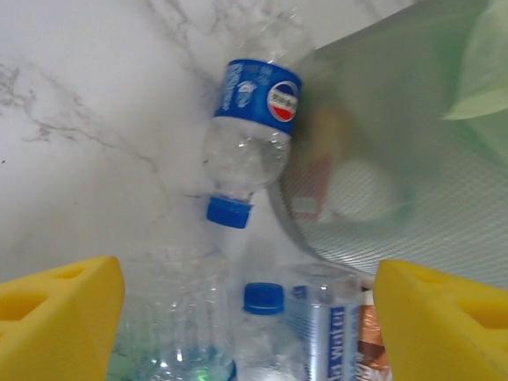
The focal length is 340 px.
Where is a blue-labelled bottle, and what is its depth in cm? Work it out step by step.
Pixel: (247, 139)
Endpoints: (229, 226), (275, 15)
Span in the image = √((275 − 229)² + (226 − 15)²) = 216 px
Physical span ≈ 14.9 cm
Distance from the camera = focal length × physical span / span in the image = 340 × 14.9 / 216 = 23.5 cm
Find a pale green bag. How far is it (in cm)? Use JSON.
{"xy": [493, 86], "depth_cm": 13.7}
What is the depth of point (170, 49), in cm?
24.5
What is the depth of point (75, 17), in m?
0.207
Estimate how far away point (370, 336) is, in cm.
28.9
